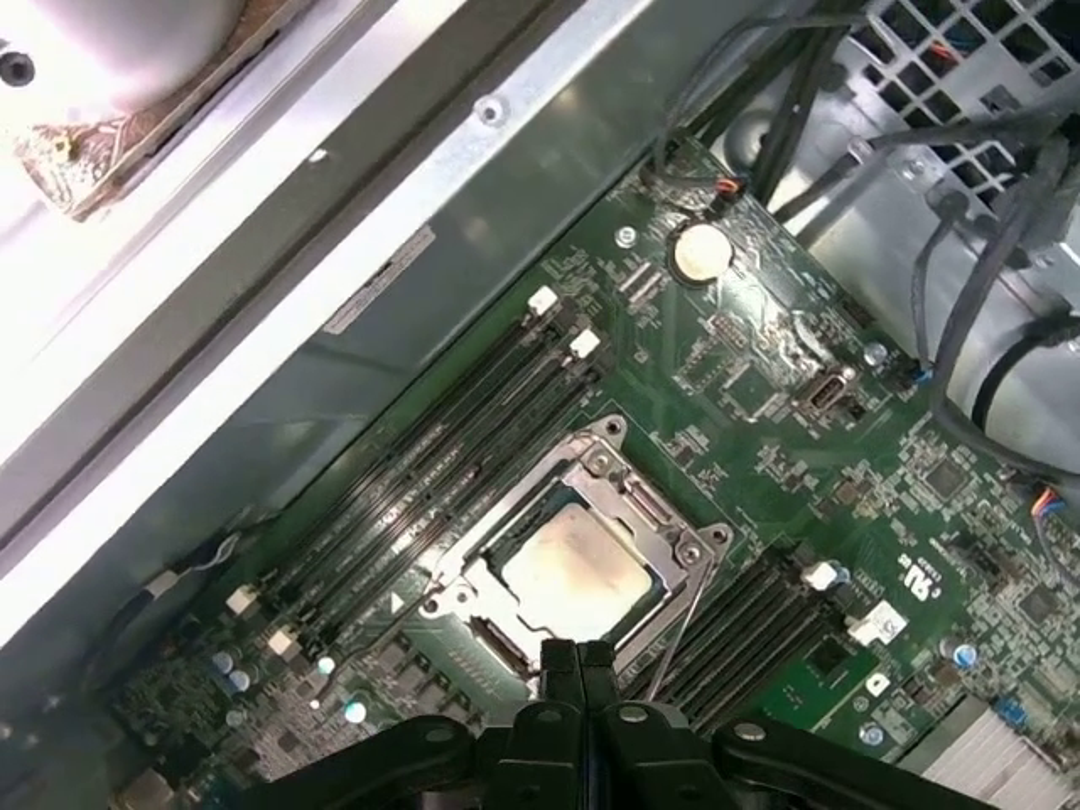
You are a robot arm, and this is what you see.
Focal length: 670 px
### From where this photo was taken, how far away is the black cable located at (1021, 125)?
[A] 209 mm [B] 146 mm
[A]

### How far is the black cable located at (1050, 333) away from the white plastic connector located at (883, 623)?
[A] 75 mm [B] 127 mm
[B]

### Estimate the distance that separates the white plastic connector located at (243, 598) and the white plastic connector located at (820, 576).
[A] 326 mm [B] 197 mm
[B]

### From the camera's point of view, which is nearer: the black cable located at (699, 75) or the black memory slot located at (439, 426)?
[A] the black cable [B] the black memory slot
[A]

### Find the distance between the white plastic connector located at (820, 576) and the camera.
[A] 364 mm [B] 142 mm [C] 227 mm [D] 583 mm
[C]

